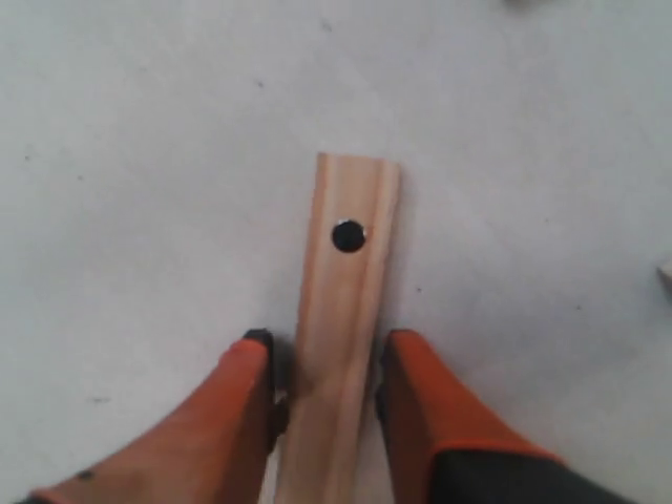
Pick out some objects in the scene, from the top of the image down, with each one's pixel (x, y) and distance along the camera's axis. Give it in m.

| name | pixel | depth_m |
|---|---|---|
| dark object | [349, 236] | 0.109 |
| small wooden piece | [666, 271] | 0.117 |

